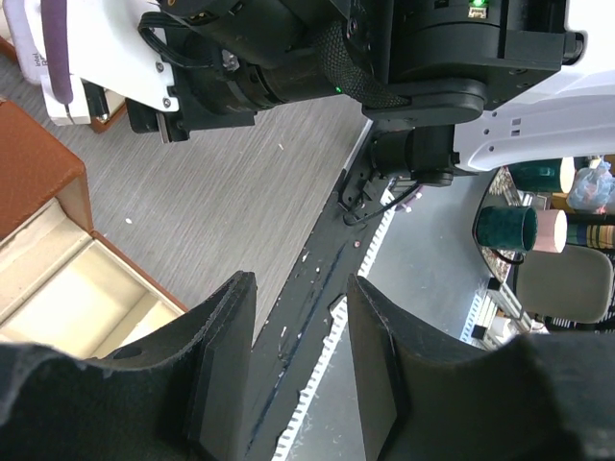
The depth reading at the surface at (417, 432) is sixty-four millimetres.
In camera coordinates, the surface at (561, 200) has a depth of two thousand nine hundred fifty-three millimetres.
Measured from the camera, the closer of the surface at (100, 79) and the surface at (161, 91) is the surface at (100, 79).
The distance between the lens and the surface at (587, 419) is thirty millimetres.
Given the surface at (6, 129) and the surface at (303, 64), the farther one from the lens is the surface at (303, 64).
